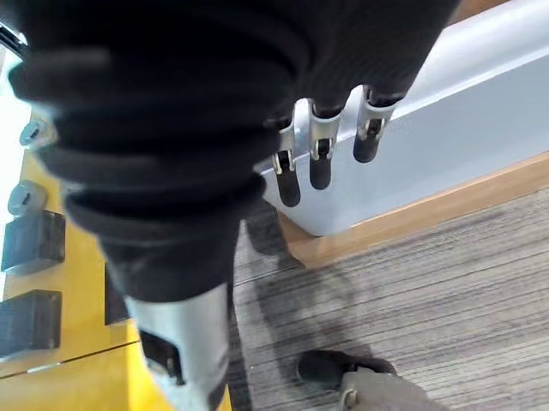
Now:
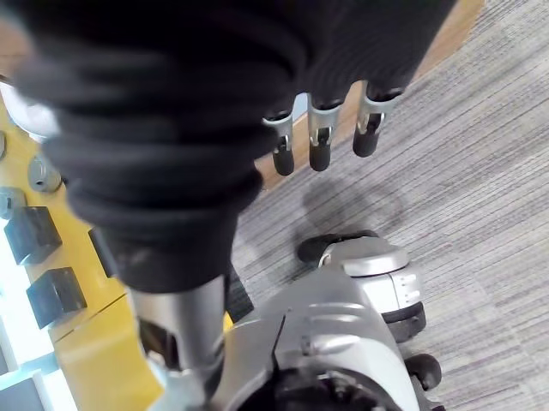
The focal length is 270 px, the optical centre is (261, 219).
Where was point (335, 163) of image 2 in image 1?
[386, 264]
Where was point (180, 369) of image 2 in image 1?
on the gripper
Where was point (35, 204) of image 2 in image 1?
[54, 209]
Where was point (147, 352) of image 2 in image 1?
on the gripper
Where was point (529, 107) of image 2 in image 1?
out of view
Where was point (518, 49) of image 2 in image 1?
out of view
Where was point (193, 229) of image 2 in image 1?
on the gripper
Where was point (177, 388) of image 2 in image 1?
on the gripper
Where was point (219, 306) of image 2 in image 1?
on the gripper
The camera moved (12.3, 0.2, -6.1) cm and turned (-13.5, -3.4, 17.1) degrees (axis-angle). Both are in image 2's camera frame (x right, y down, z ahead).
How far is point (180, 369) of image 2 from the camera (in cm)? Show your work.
Match in image 1: it moves with the camera, so can't triangulate
Depth by eye ≈ 8.1 cm
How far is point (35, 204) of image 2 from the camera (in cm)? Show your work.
Match in image 1: (54, 209)
Lens distortion: small
Corrected for the turn = (54, 209) rotated by (13.5, 3.4, -17.1) degrees = (73, 205)
Parallax in x = 73 - 35 = 38 px
Pixels from centre = 73 - 261 = -188 px
Depth = (focal length × move right - pixels from centre × move ahead) / parallax = (270 × 12.3 - (-188) × (-6.1)) / 38 = (3321 - 1146.8) / 38 = 2174.2 / 38 = 57.2 cm
